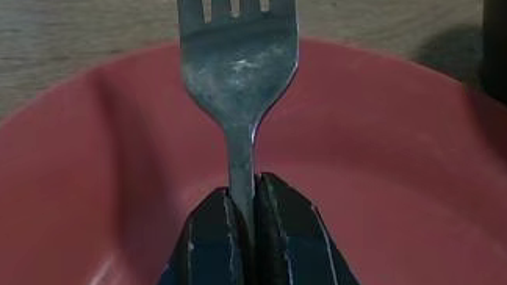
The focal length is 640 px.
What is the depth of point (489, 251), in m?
0.164
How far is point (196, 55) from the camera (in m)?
0.123
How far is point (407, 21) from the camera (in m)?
0.233
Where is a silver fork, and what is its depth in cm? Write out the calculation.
Position in the image: (237, 57)
Endpoints: (180, 33), (296, 25)
Span in the image = sqrt((296 - 180)**2 + (33 - 25)**2) = 116 px
Physical span ~ 2.3 cm
Depth = focal length * physical span / span in the image = 640 * 2.3 / 116 = 12.7 cm
